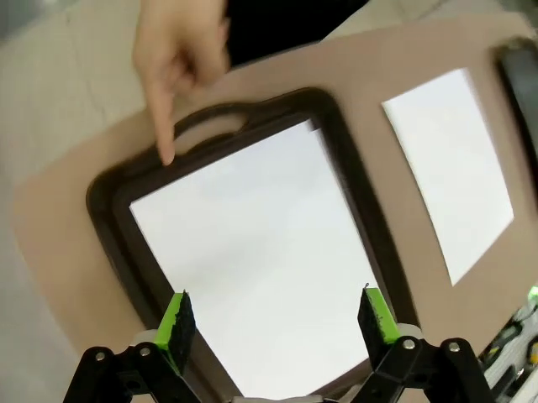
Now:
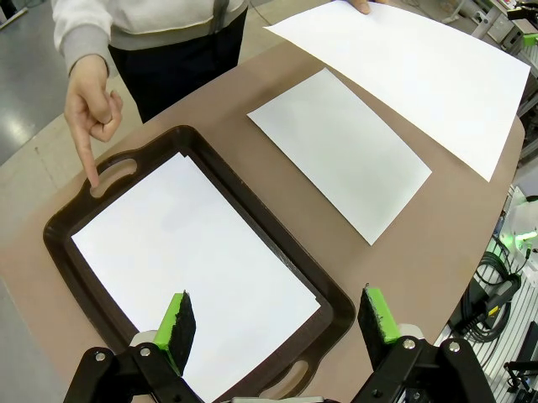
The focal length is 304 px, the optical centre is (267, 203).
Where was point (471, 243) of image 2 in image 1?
[513, 299]
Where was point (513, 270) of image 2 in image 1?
[518, 317]
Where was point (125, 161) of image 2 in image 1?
[229, 115]
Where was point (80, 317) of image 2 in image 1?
[125, 310]
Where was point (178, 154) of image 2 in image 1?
[304, 123]
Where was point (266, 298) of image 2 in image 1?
[351, 324]
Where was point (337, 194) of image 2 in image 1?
[443, 225]
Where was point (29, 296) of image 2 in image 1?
[51, 267]
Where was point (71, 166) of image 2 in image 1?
[101, 52]
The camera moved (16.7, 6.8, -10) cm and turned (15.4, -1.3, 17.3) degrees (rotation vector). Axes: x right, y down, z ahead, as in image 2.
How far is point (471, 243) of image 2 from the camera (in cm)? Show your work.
Same point in image 1: (513, 299)
Lens distortion: too large to triangulate
Depth ≈ 48.9 cm
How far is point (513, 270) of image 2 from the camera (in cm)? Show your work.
Same point in image 1: (518, 317)
Lens distortion: too large to triangulate
Depth ≈ 64.4 cm
